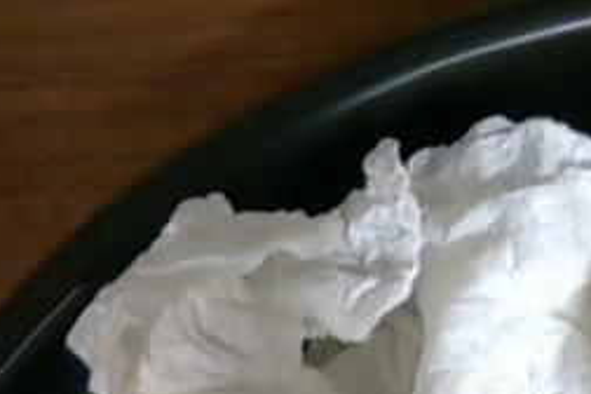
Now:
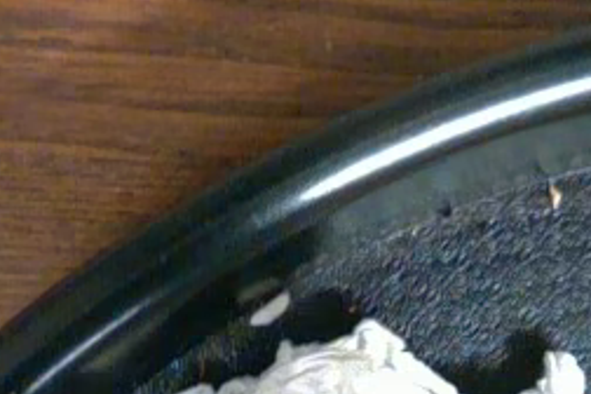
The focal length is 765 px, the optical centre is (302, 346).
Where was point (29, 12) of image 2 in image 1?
[43, 114]
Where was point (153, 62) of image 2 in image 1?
[121, 132]
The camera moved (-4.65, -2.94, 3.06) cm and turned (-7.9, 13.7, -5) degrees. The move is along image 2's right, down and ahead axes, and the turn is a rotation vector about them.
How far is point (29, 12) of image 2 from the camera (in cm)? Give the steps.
In image 1: (43, 114)
Lens distortion: small
Corrected for the turn = (43, 114) rotated by (7.9, -13.7, 5) degrees = (-176, -80)
Shift in x = -176 - 29 = -205 px
Pixels from centre = -176 - 302 = -478 px
Depth = (focal length · move right - pixels from centre · move ahead) / shift = (765 · (-4.65) - (-478) · 3.06) / (-205) = (-3557.25 - (-1462.68)) / (-205) = -2094.57 / (-205) = 10.2 cm
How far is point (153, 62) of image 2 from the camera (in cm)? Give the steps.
In image 1: (121, 132)
Lens distortion: small
Corrected for the turn = (121, 132) rotated by (7.9, -13.7, 5) degrees = (-76, -40)
Shift in x = -76 - 153 = -229 px
Pixels from centre = -76 - 302 = -378 px
Depth = (focal length · move right - pixels from centre · move ahead) / shift = (765 · (-4.65) - (-378) · 3.06) / (-229) = (-3557.25 - (-1156.68)) / (-229) = -2400.57 / (-229) = 10.5 cm
